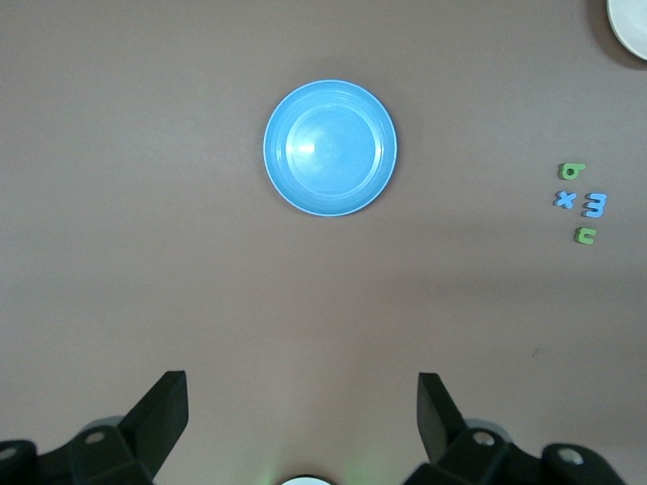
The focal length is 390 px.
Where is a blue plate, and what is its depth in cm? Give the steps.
Position in the image: (329, 146)
Edge pixels: (330, 80), (330, 215)
Span in pixels = 215 − 80 = 135 px
Actual span ≈ 19.8 cm
Depth = focal length × actual span / span in pixels = 390 × 19.8 / 135 = 57.2 cm
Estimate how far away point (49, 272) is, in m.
0.658
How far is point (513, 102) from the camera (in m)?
0.583
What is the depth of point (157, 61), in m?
0.593
